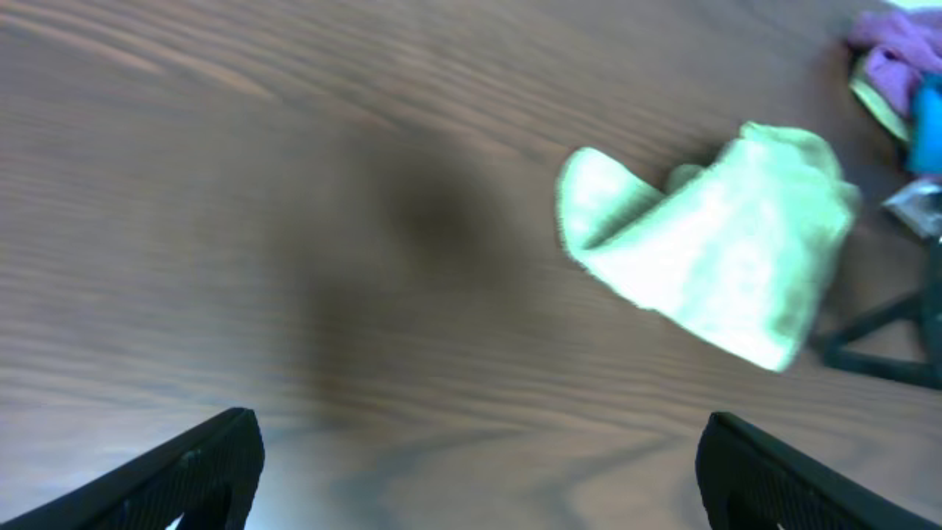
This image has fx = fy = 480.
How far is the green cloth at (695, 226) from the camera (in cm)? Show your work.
Physical size ≈ 14.4 cm
Opposite edges: (658, 311), (735, 139)
Size in pixels = √((735 − 658)² + (311 − 139)²) = 188 px
Depth = focal length × physical size ÷ size in pixels = 480 × 14.4 ÷ 188 = 36.8 cm
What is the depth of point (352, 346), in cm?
26.1
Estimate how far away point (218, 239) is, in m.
0.251
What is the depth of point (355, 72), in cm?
30.6
